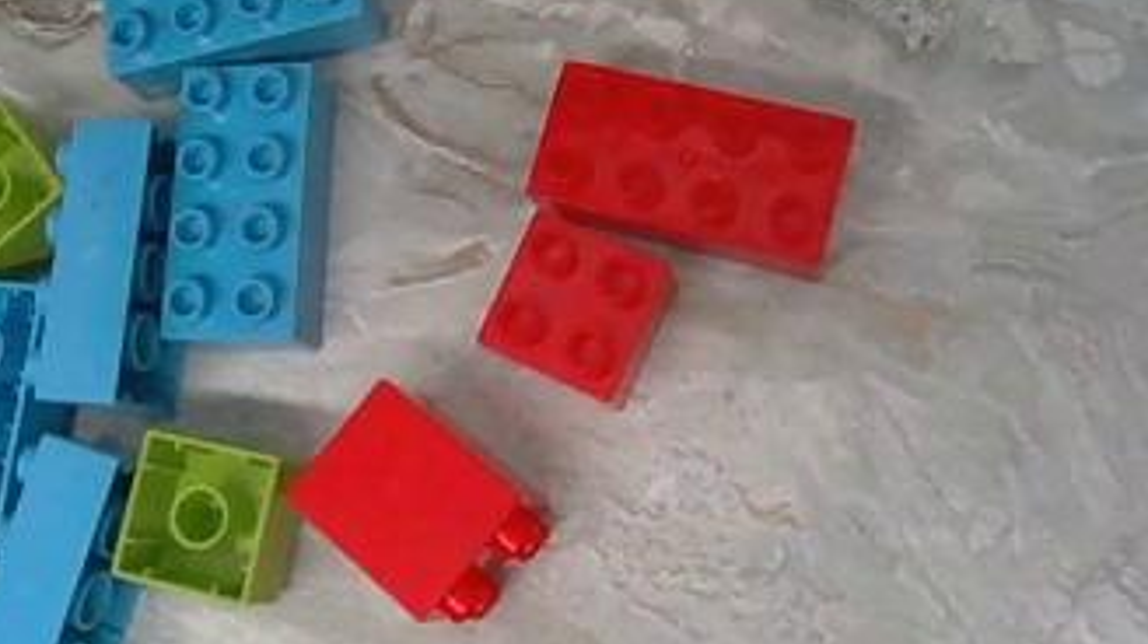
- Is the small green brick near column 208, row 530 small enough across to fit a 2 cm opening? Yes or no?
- no
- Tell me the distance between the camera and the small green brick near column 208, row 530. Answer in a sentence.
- The small green brick near column 208, row 530 lies at roughly 29.6 cm from the camera.
